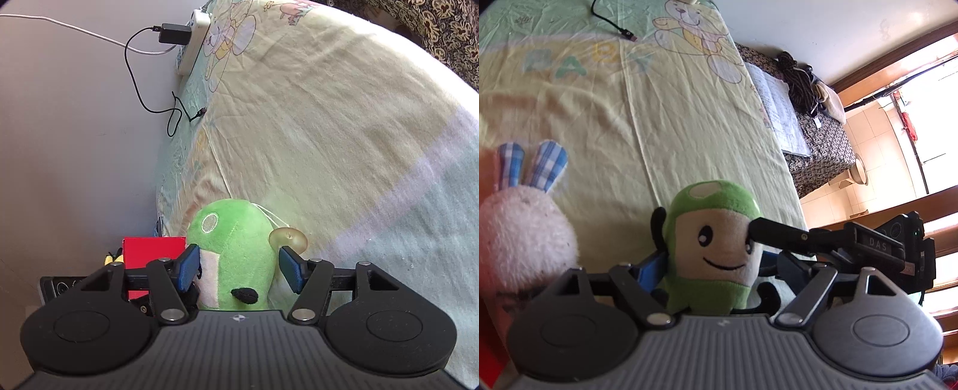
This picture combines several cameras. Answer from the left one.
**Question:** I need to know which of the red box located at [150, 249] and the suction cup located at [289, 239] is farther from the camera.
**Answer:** The red box.

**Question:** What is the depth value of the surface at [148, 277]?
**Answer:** About 81 mm.

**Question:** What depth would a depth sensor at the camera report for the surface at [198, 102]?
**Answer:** About 399 mm.

